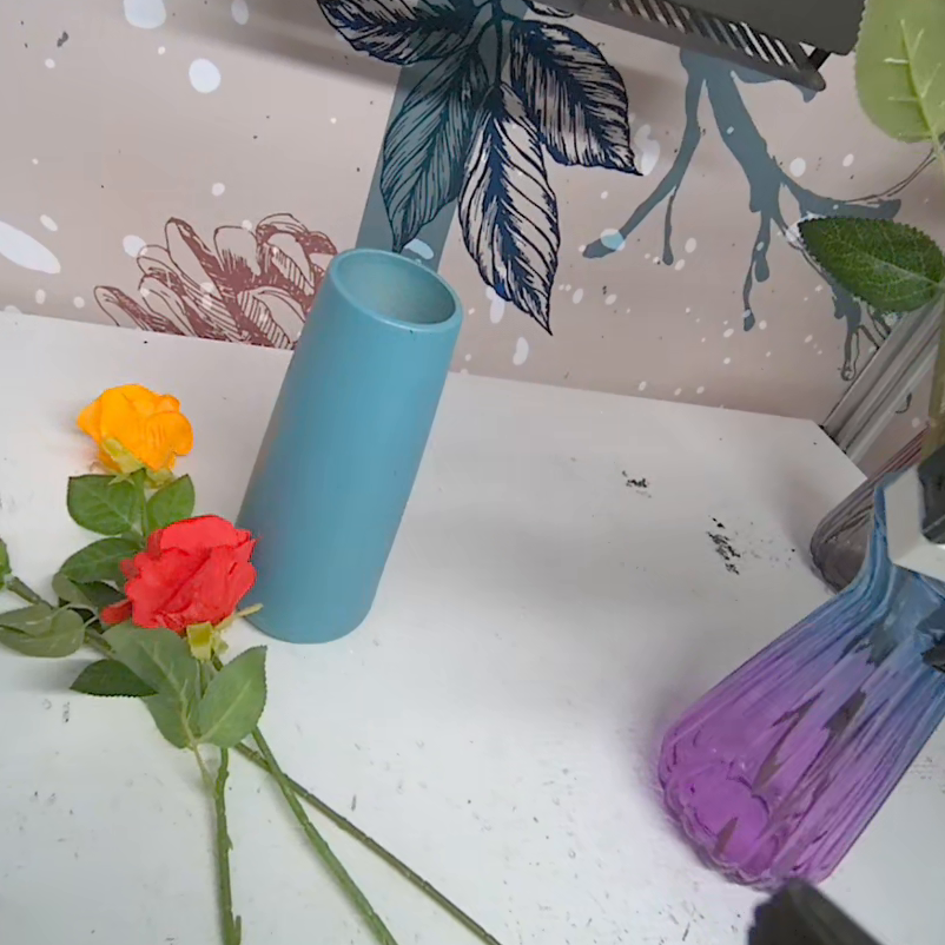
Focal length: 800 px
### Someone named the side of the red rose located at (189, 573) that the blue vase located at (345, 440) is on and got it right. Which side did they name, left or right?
right

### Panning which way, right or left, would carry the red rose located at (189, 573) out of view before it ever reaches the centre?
right

